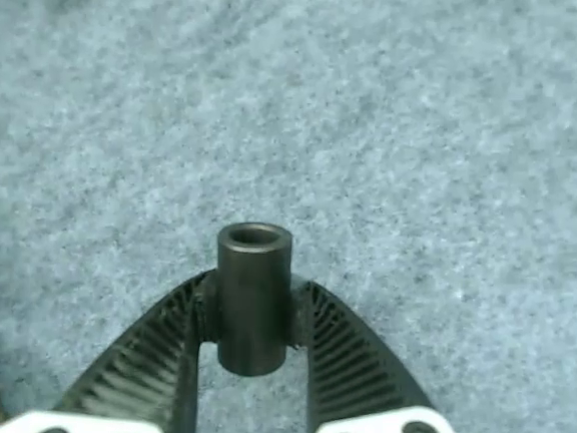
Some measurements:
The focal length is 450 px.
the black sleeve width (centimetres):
1.9
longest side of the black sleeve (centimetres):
3.9
